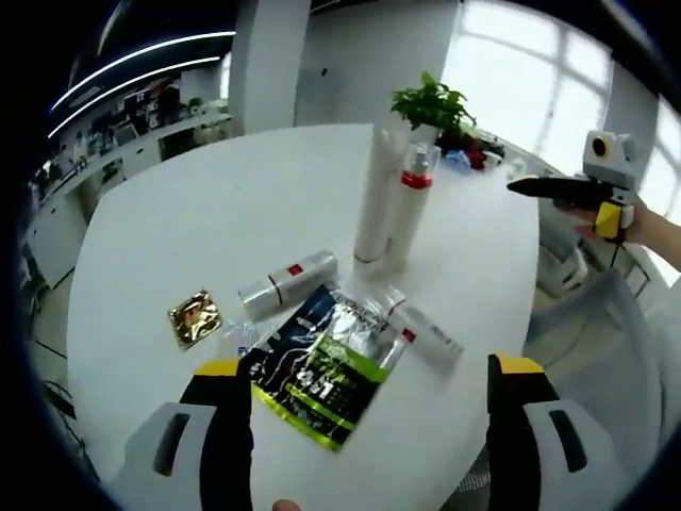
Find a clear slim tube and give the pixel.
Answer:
[421, 332]

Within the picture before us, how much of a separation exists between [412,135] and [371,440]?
1.021m

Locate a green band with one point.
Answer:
(316,367)

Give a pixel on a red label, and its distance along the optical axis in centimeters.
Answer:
(296, 269), 24.5 centimeters

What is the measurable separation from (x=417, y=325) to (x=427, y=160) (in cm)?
17.7

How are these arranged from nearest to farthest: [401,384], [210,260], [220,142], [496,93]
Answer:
[401,384] → [210,260] → [220,142] → [496,93]

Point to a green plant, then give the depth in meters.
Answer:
[432, 104], 0.786 meters

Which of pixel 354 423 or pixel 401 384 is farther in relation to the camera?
pixel 401 384

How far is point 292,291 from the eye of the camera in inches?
9.31

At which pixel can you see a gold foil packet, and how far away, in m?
(194, 316), 0.202 m

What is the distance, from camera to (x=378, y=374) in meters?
0.197

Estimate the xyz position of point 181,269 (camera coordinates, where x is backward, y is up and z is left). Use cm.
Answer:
(-24.5, -1.0, 25.7)

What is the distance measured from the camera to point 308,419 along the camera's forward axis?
6.09 inches

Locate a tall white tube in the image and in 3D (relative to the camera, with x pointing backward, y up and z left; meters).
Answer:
[375,197], at (-0.208, 0.062, -0.013)

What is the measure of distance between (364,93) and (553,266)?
8.575ft

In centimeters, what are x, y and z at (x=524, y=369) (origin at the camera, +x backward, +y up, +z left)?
(-7.5, -4.9, -7.4)

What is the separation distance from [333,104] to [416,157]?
301.1cm

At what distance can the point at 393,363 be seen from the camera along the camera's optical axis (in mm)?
208

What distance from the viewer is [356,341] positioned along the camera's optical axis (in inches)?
8.67

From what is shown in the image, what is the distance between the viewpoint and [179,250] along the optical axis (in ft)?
0.883

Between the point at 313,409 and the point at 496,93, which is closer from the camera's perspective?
the point at 313,409

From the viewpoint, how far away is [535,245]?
1.481ft

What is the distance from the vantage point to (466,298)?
0.289m
